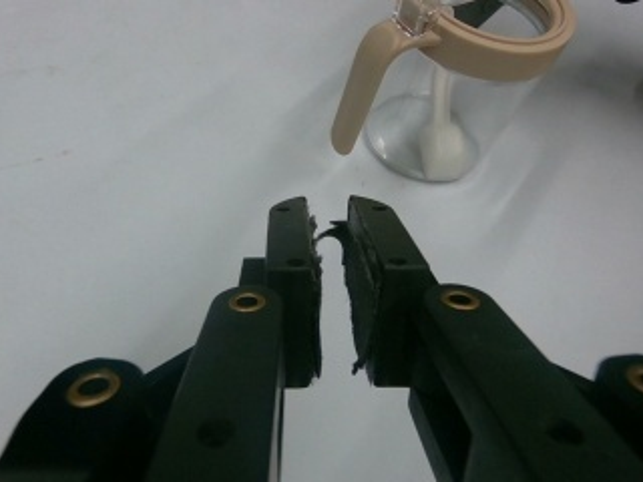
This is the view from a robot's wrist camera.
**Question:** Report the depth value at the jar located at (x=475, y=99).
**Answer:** The jar located at (x=475, y=99) sits about 218mm away.

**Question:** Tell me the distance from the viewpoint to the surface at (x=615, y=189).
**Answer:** The depth is 286mm.

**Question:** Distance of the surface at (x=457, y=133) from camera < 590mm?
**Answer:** yep

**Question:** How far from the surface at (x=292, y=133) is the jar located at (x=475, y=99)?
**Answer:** 105mm or so.

